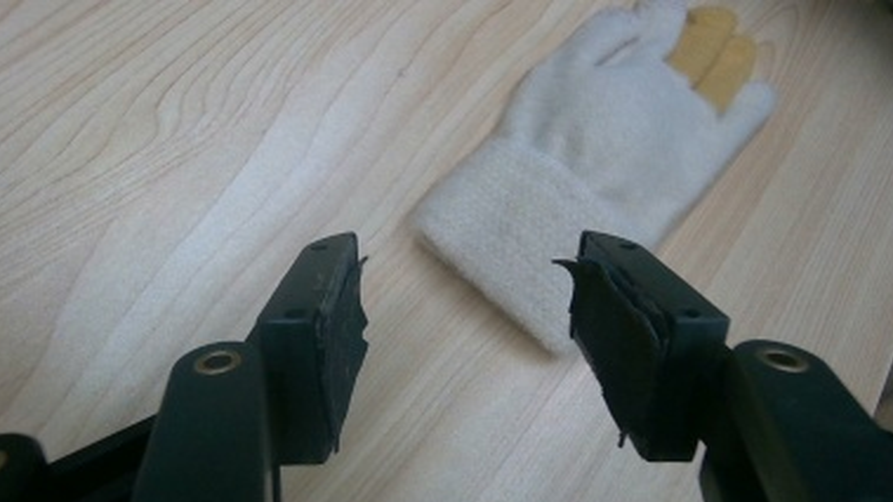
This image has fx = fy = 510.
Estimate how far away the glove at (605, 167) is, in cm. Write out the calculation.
Actual size ≈ 8.3 cm
Edge pixels: (515, 92), (673, 224)
Size in the image = √((673 - 515)² + (224 - 92)²) = 206 px
Depth = focal length · actual size / size in the image = 510 · 8.3 / 206 = 20.5 cm
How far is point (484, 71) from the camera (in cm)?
22.0
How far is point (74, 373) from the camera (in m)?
0.15
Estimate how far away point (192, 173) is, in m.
0.18
